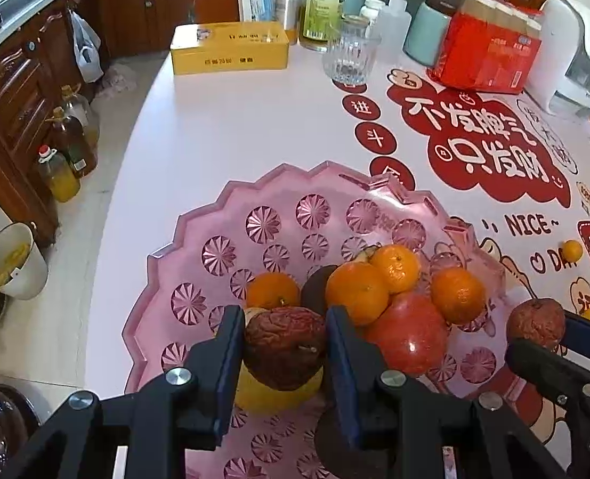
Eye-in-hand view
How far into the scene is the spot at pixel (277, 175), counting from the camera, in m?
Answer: Roughly 0.251 m from the viewpoint.
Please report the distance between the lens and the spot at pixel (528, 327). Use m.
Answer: I'd say 0.119 m.
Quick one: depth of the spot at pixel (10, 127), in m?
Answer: 0.784 m, roughly.
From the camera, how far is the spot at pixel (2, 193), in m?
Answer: Its depth is about 0.748 m.
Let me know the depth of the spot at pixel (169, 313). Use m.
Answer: The camera is 0.201 m from the spot at pixel (169, 313).
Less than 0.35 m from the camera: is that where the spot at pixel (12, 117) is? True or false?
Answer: false
